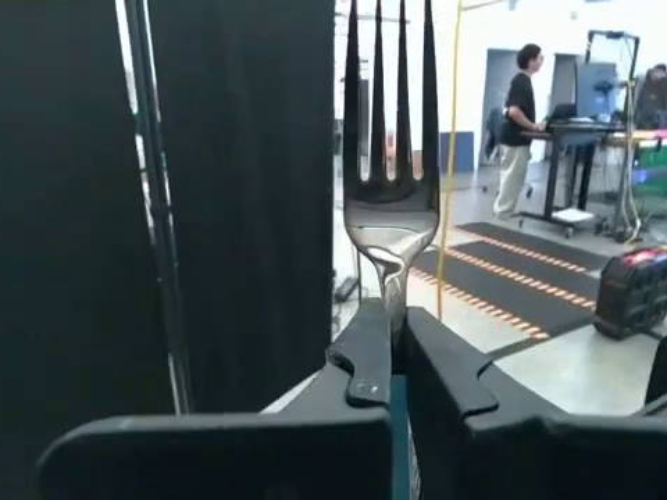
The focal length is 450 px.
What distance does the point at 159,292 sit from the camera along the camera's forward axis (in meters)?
1.079

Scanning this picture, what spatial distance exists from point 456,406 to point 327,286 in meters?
1.374

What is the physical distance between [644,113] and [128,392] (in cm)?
446.9

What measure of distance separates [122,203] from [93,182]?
6.8cm

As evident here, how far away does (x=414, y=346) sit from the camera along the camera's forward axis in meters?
0.085

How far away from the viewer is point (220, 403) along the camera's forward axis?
1263 mm

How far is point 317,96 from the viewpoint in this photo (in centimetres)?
123.3

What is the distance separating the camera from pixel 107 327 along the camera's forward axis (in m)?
1.068

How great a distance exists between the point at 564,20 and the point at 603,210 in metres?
1.975

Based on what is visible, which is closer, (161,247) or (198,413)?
(161,247)

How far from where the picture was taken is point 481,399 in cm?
6.2

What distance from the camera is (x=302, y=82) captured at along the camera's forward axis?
1190mm

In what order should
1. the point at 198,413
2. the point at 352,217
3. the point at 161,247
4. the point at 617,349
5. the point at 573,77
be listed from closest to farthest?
the point at 352,217 < the point at 161,247 < the point at 198,413 < the point at 617,349 < the point at 573,77

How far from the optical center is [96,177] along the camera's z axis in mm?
963

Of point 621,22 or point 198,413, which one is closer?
point 198,413

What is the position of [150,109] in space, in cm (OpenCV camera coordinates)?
(-38.0, -29.4, 96.3)

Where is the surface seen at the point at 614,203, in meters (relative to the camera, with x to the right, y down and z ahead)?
(2.488, -0.413, 3.817)

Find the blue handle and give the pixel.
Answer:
(396, 445)

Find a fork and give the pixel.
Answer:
[391,200]
